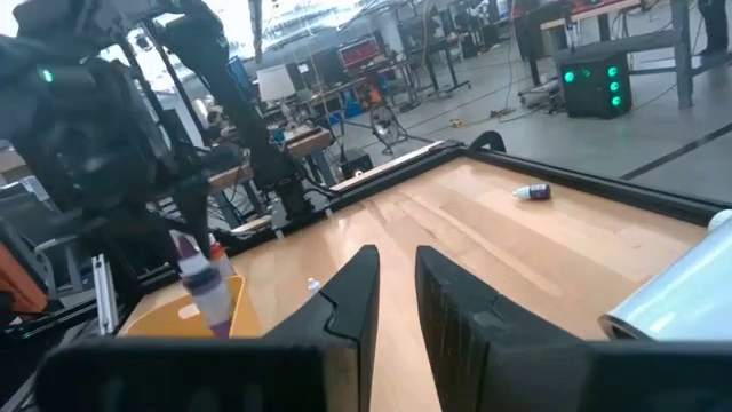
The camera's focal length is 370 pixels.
**Find the real distance, not the image one, between pixel [280, 317] and pixel [63, 230].**
24.9 cm.

**Would you say pixel [63, 230] or pixel [565, 126] is farther from the camera?**
Pixel [565, 126].

**How do pixel [609, 113] and pixel [280, 317] compare, which is closer to the camera?**
Pixel [280, 317].

